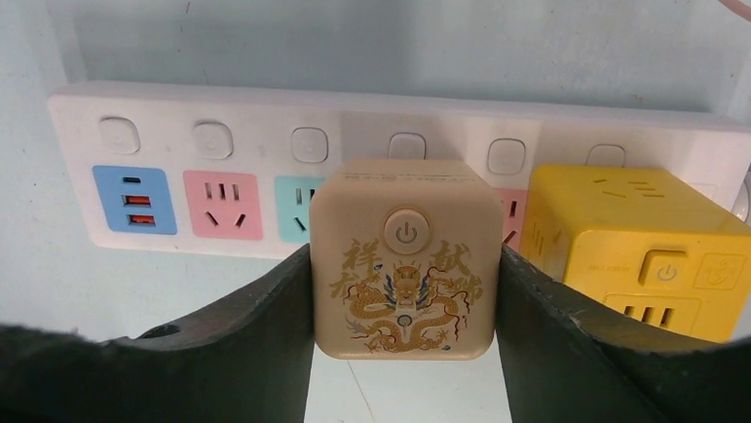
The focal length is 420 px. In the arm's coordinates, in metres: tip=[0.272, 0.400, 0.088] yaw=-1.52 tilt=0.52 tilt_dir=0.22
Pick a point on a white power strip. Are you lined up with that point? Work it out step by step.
White power strip: at (207, 132)
Going straight down, the gripper lands at: (406, 254)
Offset right in the picture ~ -0.088 m
Offset up in the picture ~ 0.035 m
Picture right, in the arm's axes = (cos(yaw), sin(yaw)) = (cos(-1.52), sin(-1.52)) = (0.051, -0.999)
Picture up, in the arm's axes = (-sin(yaw), cos(yaw)) = (0.999, 0.051)
Move = offset right * picture right + offset up * picture up = -0.088 * (0.051, -0.999) + 0.035 * (0.999, 0.051) = (0.030, 0.090) m
Target = tip + move = (0.272, 0.400) + (0.030, 0.090) = (0.302, 0.490) m
Distance to move = sqrt(0.030**2 + 0.090**2) = 0.095 m
Lined up (within 0.02 m)? 0.095 >= 0.02, so no
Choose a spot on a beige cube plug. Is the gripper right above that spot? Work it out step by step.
Beige cube plug: at (405, 214)
Going straight down, the gripper lands at: (406, 254)
Offset right in the picture ~ 0.002 m
Offset up in the picture ~ 0.026 m
Picture right, in the arm's axes = (cos(yaw), sin(yaw)) = (cos(-1.52), sin(-1.52)) = (0.051, -0.999)
Picture up, in the arm's axes = (-sin(yaw), cos(yaw)) = (0.999, 0.051)
Move = offset right * picture right + offset up * picture up = 0.002 * (0.051, -0.999) + 0.026 * (0.999, 0.051) = (0.026, -0.001) m
Target = tip + move = (0.272, 0.400) + (0.026, -0.001) = (0.298, 0.399) m
Distance to move = sqrt(0.026**2 + (-0.001)**2) = 0.026 m
Lined up (within 0.02 m)? 0.026 >= 0.02, so no
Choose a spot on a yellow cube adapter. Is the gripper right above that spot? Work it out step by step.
Yellow cube adapter: at (629, 238)
Going straight down, the gripper lands at: (406, 254)
Offset right in the picture ~ 0.069 m
Offset up in the picture ~ 0.016 m
Picture right, in the arm's axes = (cos(yaw), sin(yaw)) = (cos(-1.52), sin(-1.52)) = (0.051, -0.999)
Picture up, in the arm's axes = (-sin(yaw), cos(yaw)) = (0.999, 0.051)
Move = offset right * picture right + offset up * picture up = 0.069 * (0.051, -0.999) + 0.016 * (0.999, 0.051) = (0.020, -0.068) m
Target = tip + move = (0.272, 0.400) + (0.020, -0.068) = (0.292, 0.332) m
Distance to move = sqrt(0.020**2 + (-0.068)**2) = 0.071 m
Lined up (within 0.02 m)? 0.071 >= 0.02, so no
